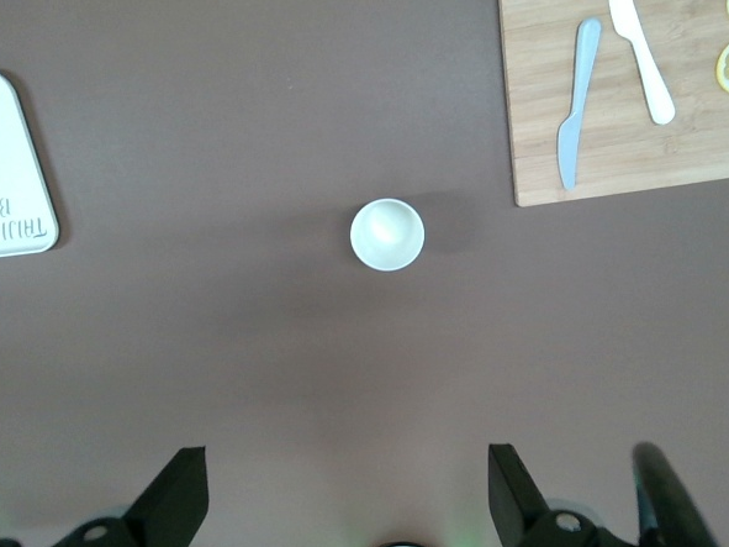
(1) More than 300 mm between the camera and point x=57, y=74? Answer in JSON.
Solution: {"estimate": true}
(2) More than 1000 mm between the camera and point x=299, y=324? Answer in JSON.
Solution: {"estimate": false}
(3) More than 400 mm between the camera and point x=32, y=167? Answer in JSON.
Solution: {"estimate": true}
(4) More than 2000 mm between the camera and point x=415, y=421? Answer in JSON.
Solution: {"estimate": false}
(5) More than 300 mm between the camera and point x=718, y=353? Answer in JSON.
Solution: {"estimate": true}
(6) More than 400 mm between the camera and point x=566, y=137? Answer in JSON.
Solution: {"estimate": true}
